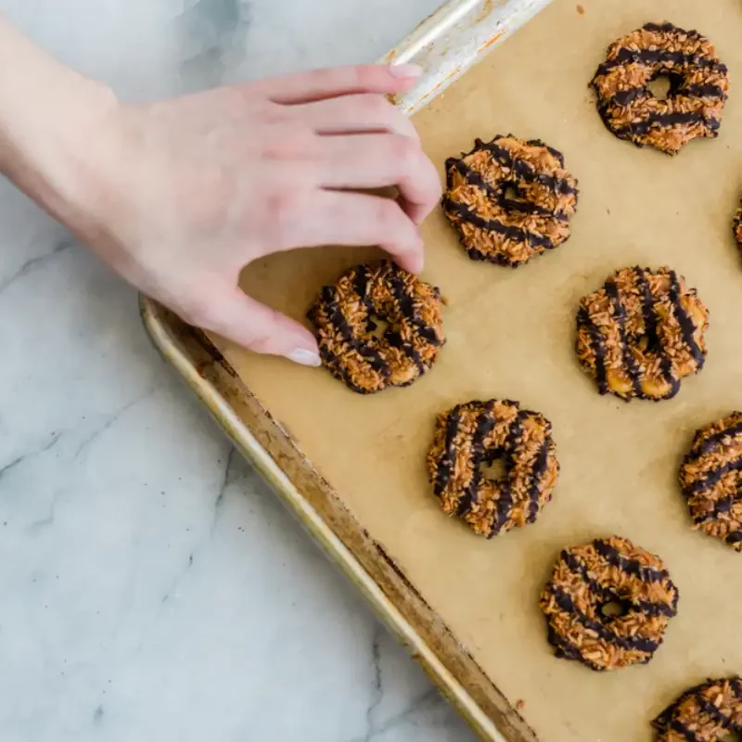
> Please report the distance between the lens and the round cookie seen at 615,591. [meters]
0.557 m.
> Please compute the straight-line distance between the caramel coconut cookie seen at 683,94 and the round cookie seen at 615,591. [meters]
0.220 m.
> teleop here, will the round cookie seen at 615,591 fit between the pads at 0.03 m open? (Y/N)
N.
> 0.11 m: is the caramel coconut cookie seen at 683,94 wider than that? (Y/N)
N.
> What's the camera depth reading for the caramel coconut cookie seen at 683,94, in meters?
0.590 m.
